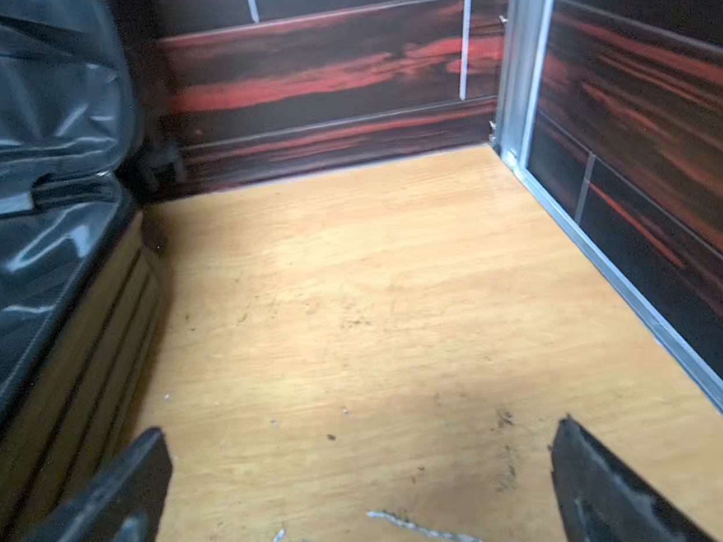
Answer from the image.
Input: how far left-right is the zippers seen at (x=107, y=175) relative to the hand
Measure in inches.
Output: 7.4 inches to the left
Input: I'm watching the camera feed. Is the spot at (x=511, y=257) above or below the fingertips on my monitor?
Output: above
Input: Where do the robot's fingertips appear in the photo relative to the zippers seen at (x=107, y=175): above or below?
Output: below
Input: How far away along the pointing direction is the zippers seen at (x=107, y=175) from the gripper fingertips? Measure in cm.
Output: 22.8 centimetres
